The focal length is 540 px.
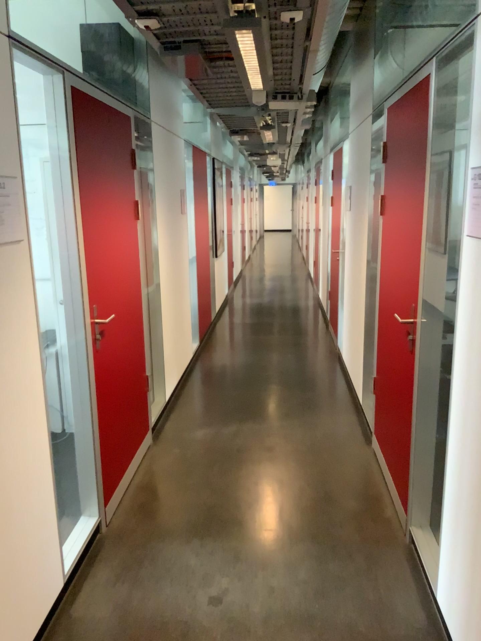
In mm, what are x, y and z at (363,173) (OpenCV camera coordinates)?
(877, -998, 3801)

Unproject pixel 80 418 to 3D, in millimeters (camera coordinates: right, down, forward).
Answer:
(-741, 488, 2496)

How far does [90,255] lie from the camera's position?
2.53 meters

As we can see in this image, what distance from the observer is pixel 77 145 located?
238 cm

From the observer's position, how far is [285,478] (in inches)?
125

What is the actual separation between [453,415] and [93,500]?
175cm

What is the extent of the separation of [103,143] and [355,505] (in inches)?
90.6

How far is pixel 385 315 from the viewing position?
2.90 metres

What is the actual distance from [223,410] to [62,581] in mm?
2084

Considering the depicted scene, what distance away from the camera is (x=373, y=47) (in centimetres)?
359

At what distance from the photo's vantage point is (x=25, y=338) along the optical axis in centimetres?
183

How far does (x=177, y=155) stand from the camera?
4.67 meters

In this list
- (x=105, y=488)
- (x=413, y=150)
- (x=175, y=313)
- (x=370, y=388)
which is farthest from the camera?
(x=175, y=313)

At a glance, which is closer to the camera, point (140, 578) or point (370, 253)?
point (140, 578)

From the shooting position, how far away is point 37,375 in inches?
75.5

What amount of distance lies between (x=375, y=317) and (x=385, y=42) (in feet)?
5.79

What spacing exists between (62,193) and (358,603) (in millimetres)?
2115

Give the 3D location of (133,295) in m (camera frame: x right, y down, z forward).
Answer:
(-0.66, -0.11, 3.31)

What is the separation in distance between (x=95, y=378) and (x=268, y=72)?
187 cm

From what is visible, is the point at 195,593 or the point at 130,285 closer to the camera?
the point at 195,593

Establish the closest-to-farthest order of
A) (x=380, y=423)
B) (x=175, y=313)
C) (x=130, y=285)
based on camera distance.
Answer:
(x=380, y=423) → (x=130, y=285) → (x=175, y=313)

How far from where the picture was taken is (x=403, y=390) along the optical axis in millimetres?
2660

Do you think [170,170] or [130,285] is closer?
[130,285]
